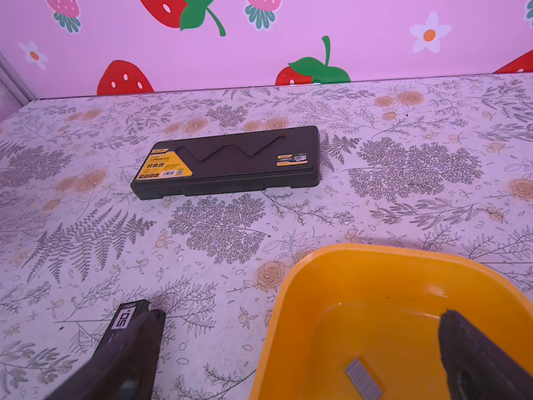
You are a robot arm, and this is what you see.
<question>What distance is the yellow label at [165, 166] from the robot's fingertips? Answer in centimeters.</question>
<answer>35.3 cm</answer>
